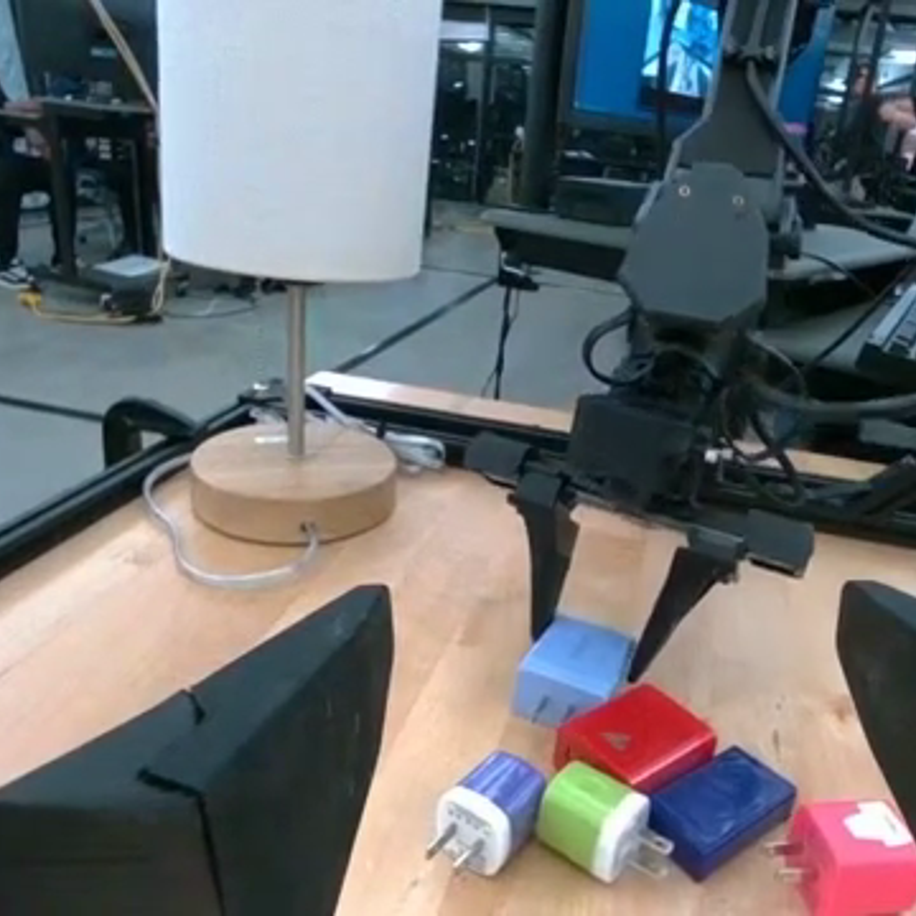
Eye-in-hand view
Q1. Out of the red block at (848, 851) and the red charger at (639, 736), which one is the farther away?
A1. the red charger

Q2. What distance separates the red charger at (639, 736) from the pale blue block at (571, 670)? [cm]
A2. 5.1cm

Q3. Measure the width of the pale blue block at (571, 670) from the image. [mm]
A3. 47mm

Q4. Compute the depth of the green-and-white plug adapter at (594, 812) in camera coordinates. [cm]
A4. 31.0cm

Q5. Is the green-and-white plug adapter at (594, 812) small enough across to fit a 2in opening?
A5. yes

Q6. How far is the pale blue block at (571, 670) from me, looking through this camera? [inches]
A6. 15.3in

